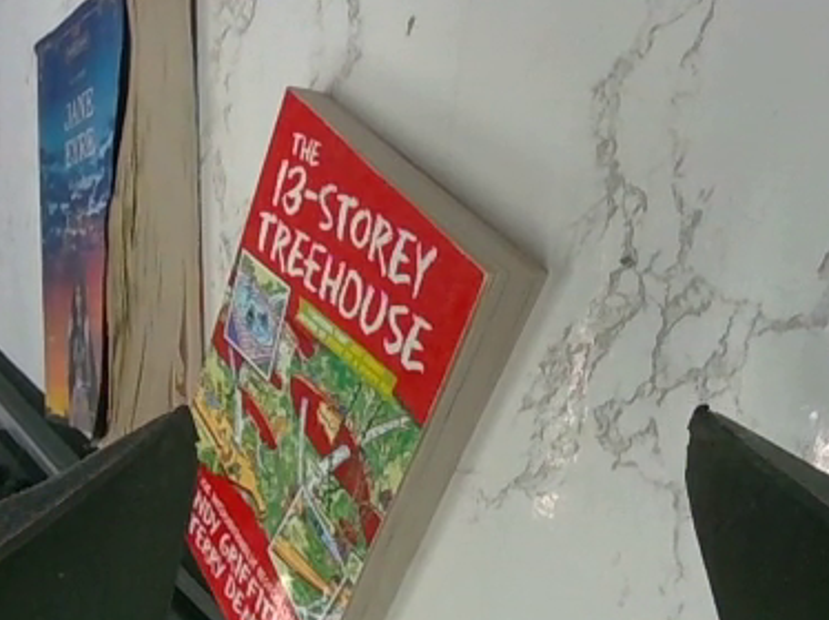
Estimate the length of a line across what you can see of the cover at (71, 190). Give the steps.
Real size ≈ 21.3 cm
Edge pixels: (57, 415), (83, 6)
Size in the image = √((83 - 57)² + (415 - 6)²) = 410 px
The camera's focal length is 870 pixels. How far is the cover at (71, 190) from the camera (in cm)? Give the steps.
Distance = focal length × real size / size in the image = 870 × 21.3 / 410 = 45.2 cm
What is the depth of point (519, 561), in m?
0.252
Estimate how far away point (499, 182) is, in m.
0.255
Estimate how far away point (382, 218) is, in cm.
26.2
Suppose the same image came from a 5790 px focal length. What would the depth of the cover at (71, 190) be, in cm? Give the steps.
Distance = focal length × real size / size in the image = 5790 × 21.3 / 410 = 300.8 cm
